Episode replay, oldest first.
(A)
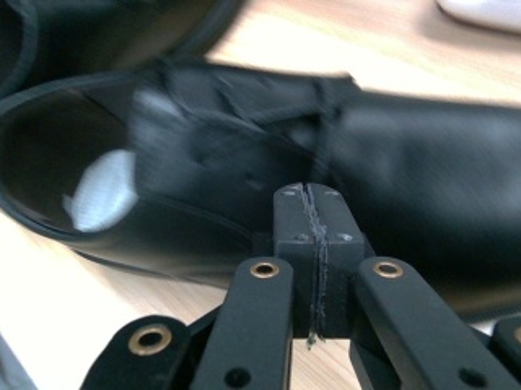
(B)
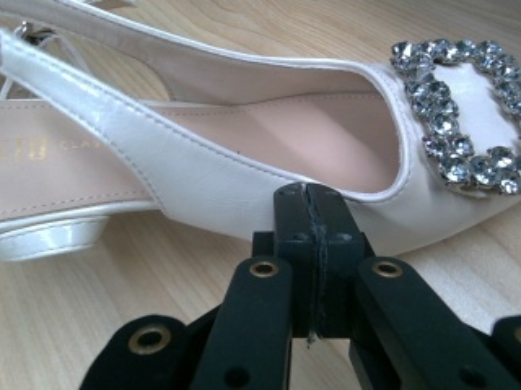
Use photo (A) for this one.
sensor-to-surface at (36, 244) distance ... 250 millimeters
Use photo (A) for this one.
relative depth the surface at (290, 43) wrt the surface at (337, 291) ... 168 millimeters
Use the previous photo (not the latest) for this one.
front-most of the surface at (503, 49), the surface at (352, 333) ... The surface at (352, 333)
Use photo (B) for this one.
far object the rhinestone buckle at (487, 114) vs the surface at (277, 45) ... The surface at (277, 45)
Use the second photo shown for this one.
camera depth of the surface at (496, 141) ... 101 millimeters
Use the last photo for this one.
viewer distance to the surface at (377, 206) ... 88 millimeters
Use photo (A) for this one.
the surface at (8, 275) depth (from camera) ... 247 millimeters
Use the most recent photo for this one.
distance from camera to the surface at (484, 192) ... 101 millimeters
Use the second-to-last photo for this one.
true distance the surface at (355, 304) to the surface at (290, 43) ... 217 millimeters
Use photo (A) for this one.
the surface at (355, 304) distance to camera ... 77 millimeters
